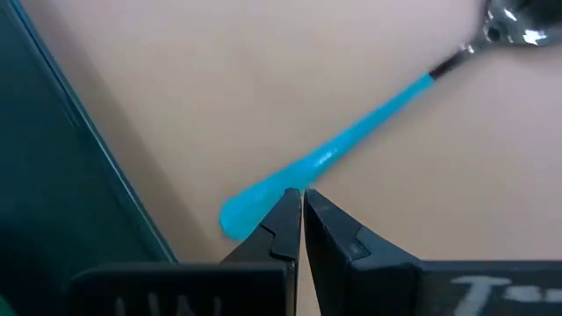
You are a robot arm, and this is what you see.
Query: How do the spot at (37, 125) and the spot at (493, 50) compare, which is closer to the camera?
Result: The spot at (493, 50)
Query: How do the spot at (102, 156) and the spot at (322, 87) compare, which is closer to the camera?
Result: The spot at (322, 87)
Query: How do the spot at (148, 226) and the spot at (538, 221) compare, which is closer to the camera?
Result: The spot at (538, 221)
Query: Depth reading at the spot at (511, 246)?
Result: 11 centimetres
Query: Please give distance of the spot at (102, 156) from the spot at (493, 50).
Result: 21 centimetres
